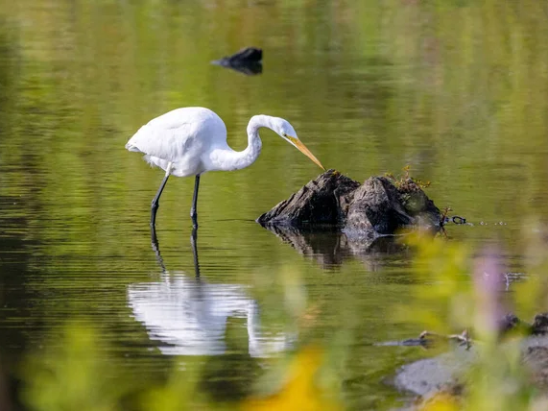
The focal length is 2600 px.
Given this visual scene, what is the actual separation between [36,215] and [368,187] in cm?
276

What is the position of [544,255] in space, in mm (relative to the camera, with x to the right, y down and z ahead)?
(1804, 336, 17312)

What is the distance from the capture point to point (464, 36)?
5475 centimetres

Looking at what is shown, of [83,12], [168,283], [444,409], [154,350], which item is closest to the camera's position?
[444,409]

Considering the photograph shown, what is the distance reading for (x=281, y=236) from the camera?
1953 centimetres

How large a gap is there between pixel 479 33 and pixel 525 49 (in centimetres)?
497

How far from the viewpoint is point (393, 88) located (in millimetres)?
39406

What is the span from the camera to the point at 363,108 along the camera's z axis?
3531 cm

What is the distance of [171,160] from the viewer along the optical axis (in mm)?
21000

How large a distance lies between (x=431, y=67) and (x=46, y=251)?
28.3 metres

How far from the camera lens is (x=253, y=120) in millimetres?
20031

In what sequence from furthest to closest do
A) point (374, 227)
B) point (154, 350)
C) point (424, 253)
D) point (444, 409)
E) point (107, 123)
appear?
point (107, 123) → point (374, 227) → point (154, 350) → point (424, 253) → point (444, 409)

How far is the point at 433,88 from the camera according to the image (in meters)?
40.2

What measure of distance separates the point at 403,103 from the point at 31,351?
78.7ft

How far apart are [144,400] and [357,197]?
9230 mm

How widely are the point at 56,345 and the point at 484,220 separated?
8.12m

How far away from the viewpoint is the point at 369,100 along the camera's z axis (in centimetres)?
3675

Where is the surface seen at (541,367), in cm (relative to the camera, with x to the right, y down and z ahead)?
(113, 68, 1097)

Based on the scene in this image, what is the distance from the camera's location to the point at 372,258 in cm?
1780

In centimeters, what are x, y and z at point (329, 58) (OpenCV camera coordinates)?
(102, -269, 4747)

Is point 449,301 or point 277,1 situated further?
point 277,1

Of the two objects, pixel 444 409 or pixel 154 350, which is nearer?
pixel 444 409

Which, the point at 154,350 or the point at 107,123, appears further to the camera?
the point at 107,123
